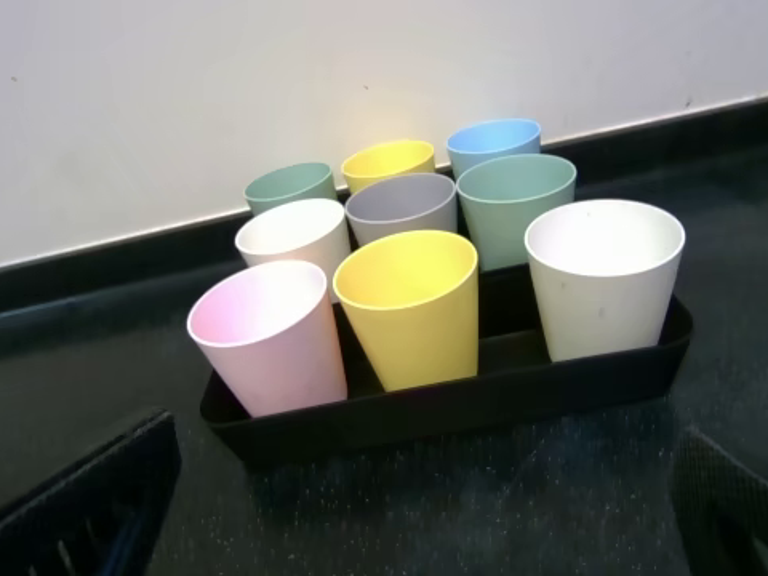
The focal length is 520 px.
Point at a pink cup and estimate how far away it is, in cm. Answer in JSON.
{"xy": [272, 336], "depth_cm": 24.6}
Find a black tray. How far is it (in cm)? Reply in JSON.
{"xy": [456, 408], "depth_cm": 27.2}
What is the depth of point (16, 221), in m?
0.522
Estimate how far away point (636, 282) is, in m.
0.243
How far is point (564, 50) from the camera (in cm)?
46.9
